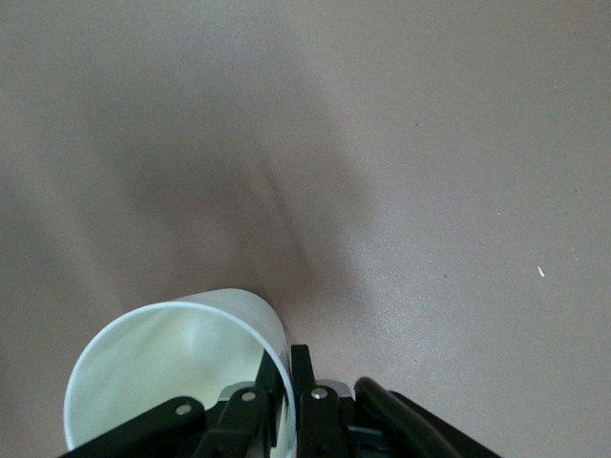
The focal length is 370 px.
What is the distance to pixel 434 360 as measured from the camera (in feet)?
0.64

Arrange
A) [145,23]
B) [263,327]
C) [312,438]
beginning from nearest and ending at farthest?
[312,438] → [263,327] → [145,23]

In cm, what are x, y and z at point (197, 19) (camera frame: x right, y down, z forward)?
(-5.6, -10.8, 18.7)

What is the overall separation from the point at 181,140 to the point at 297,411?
142mm

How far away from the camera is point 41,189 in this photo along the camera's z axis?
0.624ft

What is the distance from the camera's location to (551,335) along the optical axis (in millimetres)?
196

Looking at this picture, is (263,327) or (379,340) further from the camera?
(379,340)

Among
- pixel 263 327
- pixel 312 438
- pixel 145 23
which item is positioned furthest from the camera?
pixel 145 23

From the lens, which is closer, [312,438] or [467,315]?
[312,438]

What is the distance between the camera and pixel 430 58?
188mm

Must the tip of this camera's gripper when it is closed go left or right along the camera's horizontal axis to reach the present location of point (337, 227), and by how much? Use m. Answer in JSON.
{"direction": "right", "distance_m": 0.026}

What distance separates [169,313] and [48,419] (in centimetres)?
9.4

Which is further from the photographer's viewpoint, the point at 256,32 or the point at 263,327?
the point at 256,32

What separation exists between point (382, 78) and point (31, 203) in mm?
193

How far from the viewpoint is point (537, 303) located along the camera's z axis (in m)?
0.20

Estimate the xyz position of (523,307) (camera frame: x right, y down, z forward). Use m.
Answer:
(0.115, 0.041, 0.195)

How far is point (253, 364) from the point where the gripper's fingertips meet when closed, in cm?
4.0

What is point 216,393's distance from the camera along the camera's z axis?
0.20 metres

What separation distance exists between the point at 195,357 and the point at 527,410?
0.18 metres

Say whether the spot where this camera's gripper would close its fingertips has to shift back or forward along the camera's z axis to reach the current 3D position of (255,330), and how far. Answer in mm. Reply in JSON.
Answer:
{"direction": "back", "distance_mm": 31}

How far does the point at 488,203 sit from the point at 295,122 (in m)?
0.11

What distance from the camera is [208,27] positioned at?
0.19 m

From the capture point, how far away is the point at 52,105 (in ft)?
0.62

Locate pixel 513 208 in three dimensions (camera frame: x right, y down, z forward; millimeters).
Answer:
(108, -12, 193)

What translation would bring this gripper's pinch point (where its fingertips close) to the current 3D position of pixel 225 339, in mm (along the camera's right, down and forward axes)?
(-33, -2, 33)

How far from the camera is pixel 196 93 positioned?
0.19 m

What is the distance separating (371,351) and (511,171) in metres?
0.12
